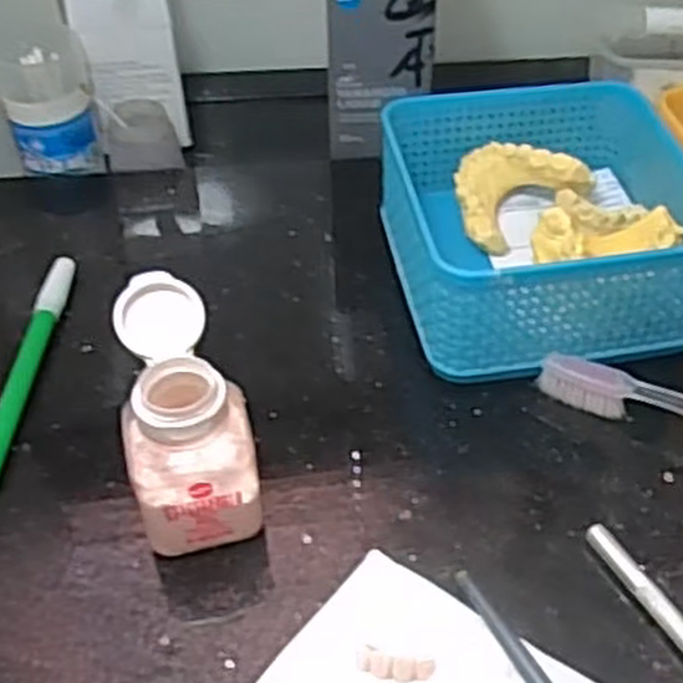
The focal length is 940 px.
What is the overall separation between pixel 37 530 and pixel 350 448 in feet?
0.388

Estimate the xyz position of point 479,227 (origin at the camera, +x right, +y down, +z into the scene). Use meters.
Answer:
(0.065, -0.054, 0.437)

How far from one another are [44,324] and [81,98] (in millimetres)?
137

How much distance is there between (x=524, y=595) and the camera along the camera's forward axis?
330 mm

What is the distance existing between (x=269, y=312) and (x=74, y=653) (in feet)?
0.547

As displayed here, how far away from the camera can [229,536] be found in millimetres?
342

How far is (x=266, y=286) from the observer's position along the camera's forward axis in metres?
0.440

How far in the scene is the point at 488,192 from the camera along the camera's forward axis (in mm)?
458

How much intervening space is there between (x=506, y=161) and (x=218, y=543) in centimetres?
23.4

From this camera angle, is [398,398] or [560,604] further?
[398,398]

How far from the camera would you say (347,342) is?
0.418 metres

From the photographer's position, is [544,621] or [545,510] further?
[545,510]

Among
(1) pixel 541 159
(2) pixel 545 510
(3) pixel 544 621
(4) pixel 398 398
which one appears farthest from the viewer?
(1) pixel 541 159

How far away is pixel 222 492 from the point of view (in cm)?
33.2

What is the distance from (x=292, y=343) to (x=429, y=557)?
0.121 m

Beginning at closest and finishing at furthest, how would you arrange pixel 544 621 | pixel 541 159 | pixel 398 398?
1. pixel 544 621
2. pixel 398 398
3. pixel 541 159

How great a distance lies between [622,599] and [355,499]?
0.344 ft

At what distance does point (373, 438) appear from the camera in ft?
1.256

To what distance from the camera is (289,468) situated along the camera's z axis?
37.3 cm

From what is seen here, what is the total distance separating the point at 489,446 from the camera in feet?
1.239

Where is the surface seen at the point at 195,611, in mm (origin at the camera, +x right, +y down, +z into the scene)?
(-49, 93, 332)

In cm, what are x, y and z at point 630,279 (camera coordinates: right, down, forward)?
(11.8, -2.5, 37.5)

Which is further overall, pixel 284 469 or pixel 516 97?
pixel 516 97
